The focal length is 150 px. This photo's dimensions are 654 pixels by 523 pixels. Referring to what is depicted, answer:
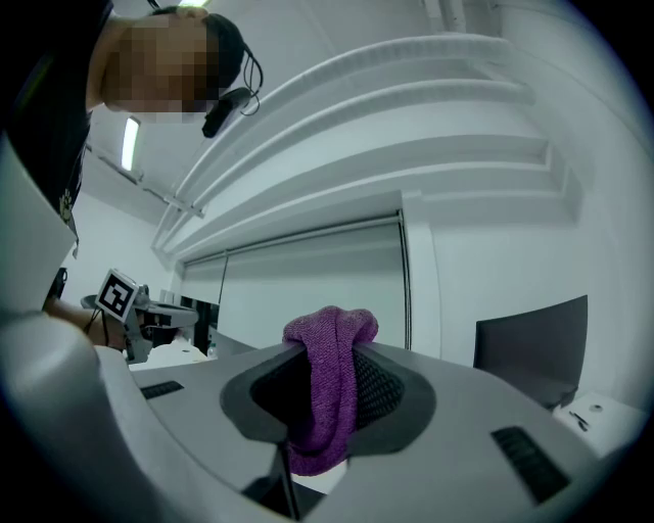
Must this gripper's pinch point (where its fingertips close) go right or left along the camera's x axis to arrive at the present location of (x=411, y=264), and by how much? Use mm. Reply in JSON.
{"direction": "right", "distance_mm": 332}

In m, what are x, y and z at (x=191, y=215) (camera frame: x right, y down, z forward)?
(-1.456, -0.488, 1.269)

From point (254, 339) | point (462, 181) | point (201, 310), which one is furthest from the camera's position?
point (201, 310)

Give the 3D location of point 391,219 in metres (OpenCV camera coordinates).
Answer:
(0.360, -0.246, 0.846)

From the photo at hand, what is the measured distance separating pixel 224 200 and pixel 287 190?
863 mm

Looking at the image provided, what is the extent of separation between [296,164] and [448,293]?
1114 millimetres

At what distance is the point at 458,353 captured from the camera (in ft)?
1.40

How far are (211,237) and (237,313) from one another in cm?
95.1

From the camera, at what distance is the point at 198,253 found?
1.79 m

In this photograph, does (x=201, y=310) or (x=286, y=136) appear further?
(x=201, y=310)

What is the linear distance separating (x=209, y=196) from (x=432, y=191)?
5.040 feet

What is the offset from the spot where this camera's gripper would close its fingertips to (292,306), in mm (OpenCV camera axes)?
(-245, 258, 902)

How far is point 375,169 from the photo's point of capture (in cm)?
78.1

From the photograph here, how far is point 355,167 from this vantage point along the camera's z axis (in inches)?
31.31

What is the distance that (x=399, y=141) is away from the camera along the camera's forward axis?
2.059 feet

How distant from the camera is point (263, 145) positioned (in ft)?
2.24

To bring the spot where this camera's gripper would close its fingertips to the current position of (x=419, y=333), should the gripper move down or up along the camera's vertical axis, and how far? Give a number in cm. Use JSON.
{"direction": "down", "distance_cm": 20.8}

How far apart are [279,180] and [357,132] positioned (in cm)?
59.3

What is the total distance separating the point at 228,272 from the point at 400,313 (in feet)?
5.43

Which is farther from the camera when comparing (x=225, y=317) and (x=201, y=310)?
(x=201, y=310)

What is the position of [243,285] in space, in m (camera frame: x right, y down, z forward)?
(-0.796, 0.224, 1.309)

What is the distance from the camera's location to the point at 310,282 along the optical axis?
3.292 feet

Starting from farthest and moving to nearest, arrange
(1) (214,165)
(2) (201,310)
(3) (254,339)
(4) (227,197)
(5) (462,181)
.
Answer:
(2) (201,310) → (4) (227,197) → (3) (254,339) → (1) (214,165) → (5) (462,181)

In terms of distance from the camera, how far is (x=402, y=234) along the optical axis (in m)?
0.82

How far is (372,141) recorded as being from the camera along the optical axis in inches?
27.59

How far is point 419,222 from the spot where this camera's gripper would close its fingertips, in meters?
0.66

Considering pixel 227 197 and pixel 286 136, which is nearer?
pixel 286 136
